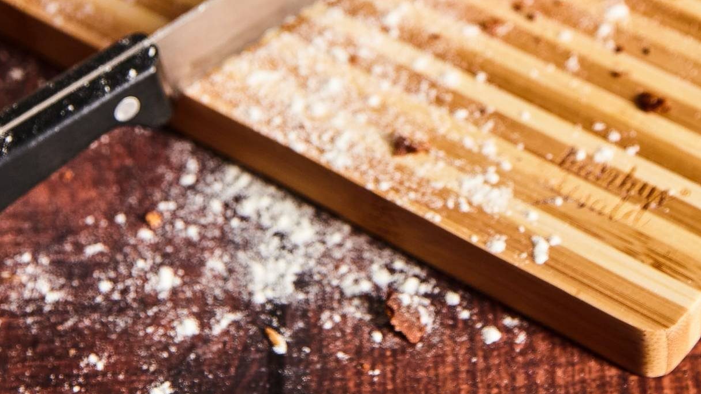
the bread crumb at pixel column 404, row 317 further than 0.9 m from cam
No
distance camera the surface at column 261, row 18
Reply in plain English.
I'd say 0.51 m.
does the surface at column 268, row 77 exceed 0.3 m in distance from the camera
Yes
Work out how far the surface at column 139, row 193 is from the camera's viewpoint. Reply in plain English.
0.49 m, roughly.
